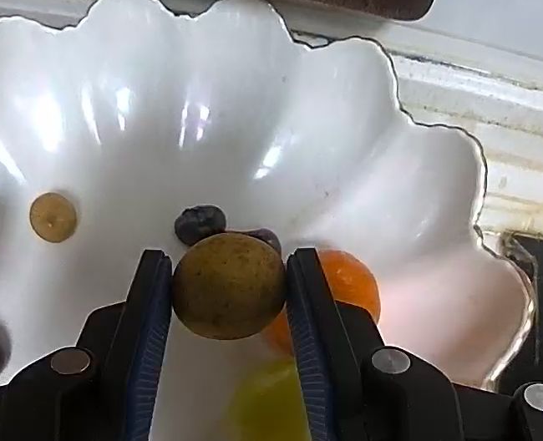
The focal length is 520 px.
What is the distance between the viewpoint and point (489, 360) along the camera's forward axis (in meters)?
0.161

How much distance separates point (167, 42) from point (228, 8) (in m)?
0.034

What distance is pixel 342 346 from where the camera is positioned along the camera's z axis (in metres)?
0.090

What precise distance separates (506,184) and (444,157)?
0.087 metres

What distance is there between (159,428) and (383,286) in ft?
0.356

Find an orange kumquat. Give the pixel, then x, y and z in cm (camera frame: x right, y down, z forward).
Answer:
[351, 286], at (2.9, 2.5, 18.8)

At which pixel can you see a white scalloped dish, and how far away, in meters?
(138, 119), 0.246 meters

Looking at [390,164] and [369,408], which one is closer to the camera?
[369,408]

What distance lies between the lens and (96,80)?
0.235m

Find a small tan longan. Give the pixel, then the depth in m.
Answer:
[54, 217], 0.218 m

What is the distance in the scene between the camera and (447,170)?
0.196 m

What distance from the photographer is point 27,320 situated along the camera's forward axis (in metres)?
0.212

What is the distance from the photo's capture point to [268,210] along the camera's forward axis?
0.243 metres

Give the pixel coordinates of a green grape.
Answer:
(276, 424)

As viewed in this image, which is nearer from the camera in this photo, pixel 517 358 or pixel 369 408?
pixel 369 408

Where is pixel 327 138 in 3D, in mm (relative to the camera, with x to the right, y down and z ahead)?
(26, -37, 234)

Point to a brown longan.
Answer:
[230, 284]

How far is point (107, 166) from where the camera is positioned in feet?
0.800

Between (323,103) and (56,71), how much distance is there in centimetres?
12.9

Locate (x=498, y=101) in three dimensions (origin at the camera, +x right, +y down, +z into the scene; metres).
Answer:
(0.116, -0.056, 0.239)

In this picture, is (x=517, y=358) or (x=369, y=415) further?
(x=517, y=358)

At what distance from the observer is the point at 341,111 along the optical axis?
0.742ft
